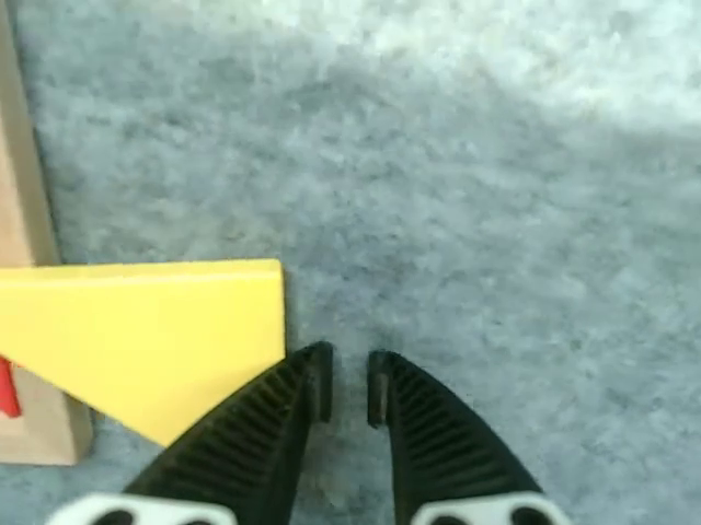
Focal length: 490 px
Distance, the surface at [324, 389] to the surface at [611, 90] (centimeters)? A rough figure will do. Reply in plain English.
=> The 3D distance between the surface at [324, 389] and the surface at [611, 90] comes to 9 centimetres.
Determine whether the surface at [443, 442] or the surface at [78, 435] is closer to the camera. Reply in plain English.
=> Of the surface at [443, 442] and the surface at [78, 435], the lower depth value goes to the surface at [443, 442].
Depth reading at the surface at [600, 486] (centimeters)? A rough figure will do. Reply in plain English.
=> Relative to the camera, the surface at [600, 486] sits at a depth of 13 centimetres.
How far is the surface at [554, 168] from me, looking through this camera (centimeters)? A rough figure will do. Reply in plain English.
=> Looking through the camera, the surface at [554, 168] is about 10 centimetres away.
i need the depth for the surface at [324, 389]
Measure in centimeters. A rough figure will do. Reply in plain English.
=> The camera depth at the surface at [324, 389] is 11 centimetres.
how about the surface at [455, 451], is it farther than 5.1 centimetres from the camera
=> Yes.
How far is the surface at [611, 90] from me, looking through this camera (centimeters)? A rough figure will do. Reply in plain English.
=> The surface at [611, 90] sits 10 centimetres from the camera.
Kindly provide the distance between the surface at [78, 435] and the surface at [554, 168]. Measure in centimeters. A rough figure will do. Reply in plain English.
=> The direct distance between the surface at [78, 435] and the surface at [554, 168] works out to 13 centimetres.
